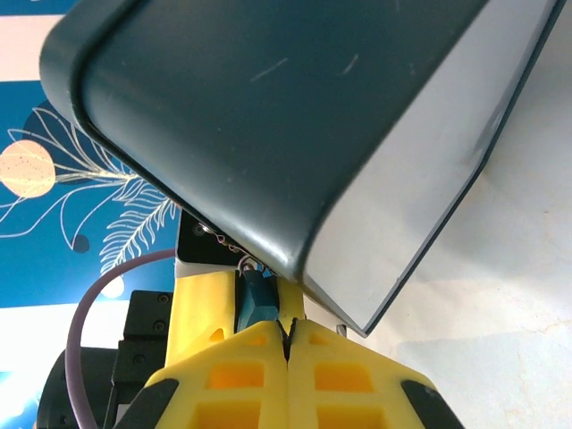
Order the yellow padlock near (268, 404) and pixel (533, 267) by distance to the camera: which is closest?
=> No yellow padlock visible
